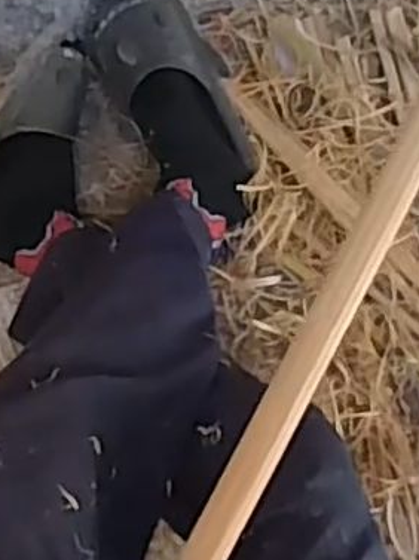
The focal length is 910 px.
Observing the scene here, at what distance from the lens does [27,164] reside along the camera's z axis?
1006 mm

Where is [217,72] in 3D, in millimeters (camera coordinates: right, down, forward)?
(9, -239, 1035)

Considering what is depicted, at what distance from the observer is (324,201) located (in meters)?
1.07

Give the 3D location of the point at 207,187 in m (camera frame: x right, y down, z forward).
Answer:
(-0.003, -0.100, 0.977)

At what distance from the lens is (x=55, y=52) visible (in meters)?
1.01

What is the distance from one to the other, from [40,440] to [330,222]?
0.52 m

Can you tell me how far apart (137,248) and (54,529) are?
0.32 metres

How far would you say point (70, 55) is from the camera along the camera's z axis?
40.14 inches

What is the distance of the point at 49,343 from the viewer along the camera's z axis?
721 millimetres

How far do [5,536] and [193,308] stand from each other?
26.9 cm

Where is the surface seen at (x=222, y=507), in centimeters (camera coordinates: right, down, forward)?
(0.4, 7.6, 31.0)

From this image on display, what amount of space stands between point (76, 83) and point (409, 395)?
50.4cm

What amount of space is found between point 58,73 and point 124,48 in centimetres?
8.2

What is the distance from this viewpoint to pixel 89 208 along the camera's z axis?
43.19 inches

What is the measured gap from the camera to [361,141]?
108.0 cm

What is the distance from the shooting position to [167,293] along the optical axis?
78.9cm

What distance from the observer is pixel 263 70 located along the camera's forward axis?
1.17 meters
